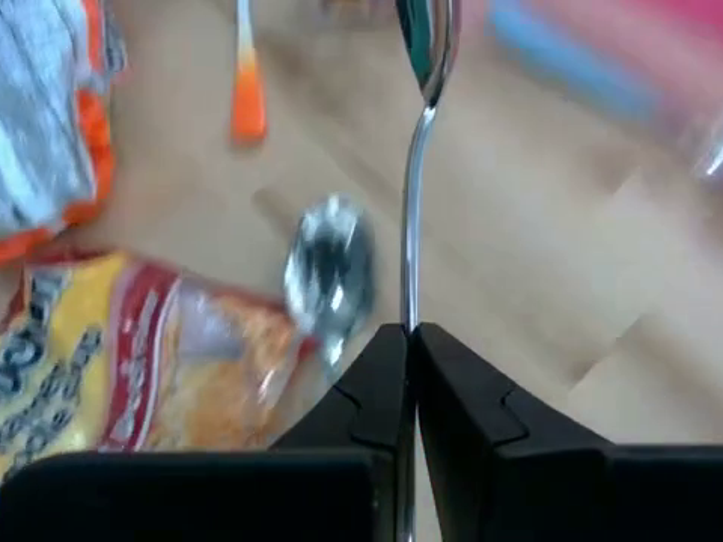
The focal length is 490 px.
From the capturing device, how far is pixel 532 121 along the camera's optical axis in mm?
226

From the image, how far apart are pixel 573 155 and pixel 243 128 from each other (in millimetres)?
153

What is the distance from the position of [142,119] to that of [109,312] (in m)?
0.108

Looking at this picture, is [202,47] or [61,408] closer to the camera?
[61,408]

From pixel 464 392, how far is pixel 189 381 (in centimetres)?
12.8

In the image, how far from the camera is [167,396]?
17.1 cm

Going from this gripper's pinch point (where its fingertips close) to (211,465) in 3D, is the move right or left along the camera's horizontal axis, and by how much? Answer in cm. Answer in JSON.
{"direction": "left", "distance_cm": 2.4}

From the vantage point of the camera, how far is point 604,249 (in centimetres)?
21.0

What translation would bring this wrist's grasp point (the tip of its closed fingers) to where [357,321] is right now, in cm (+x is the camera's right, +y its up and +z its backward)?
(-1.4, -0.3, -9.7)

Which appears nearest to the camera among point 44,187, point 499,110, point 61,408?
point 61,408

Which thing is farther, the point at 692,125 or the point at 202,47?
the point at 202,47

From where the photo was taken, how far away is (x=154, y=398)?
0.558 ft

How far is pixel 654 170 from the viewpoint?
8.55 inches

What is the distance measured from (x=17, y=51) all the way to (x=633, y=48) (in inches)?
10.87

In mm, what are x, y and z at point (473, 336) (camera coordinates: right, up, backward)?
(47, -27, -205)

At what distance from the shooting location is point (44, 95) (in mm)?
202

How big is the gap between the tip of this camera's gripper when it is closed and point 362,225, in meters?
0.101

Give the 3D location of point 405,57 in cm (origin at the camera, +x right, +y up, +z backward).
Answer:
(2.2, 10.4, -23.8)

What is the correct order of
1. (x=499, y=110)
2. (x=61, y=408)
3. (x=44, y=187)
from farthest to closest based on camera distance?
(x=499, y=110) > (x=44, y=187) > (x=61, y=408)

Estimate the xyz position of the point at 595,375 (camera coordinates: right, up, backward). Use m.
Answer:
(0.096, -0.043, -0.199)

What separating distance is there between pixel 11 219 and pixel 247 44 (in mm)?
132

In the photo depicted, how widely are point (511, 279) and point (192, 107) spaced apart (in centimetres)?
17.1

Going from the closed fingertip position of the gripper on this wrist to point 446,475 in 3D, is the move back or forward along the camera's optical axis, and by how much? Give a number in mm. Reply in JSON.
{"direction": "back", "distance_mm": 23}

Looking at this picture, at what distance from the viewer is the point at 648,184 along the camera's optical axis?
0.216 metres

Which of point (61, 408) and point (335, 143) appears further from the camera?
point (335, 143)

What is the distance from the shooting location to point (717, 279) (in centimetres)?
20.4

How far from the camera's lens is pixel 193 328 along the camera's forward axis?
184mm
